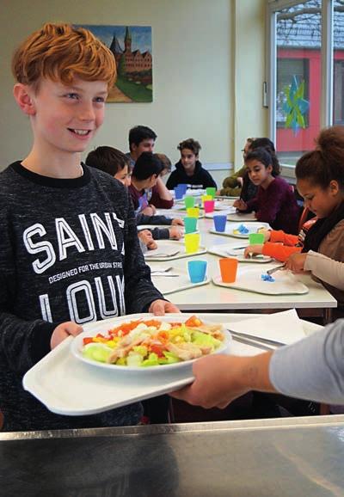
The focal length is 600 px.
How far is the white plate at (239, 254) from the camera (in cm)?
276.2
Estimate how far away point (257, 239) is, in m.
2.775
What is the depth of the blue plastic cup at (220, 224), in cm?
335.4
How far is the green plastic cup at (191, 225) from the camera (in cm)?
324.6
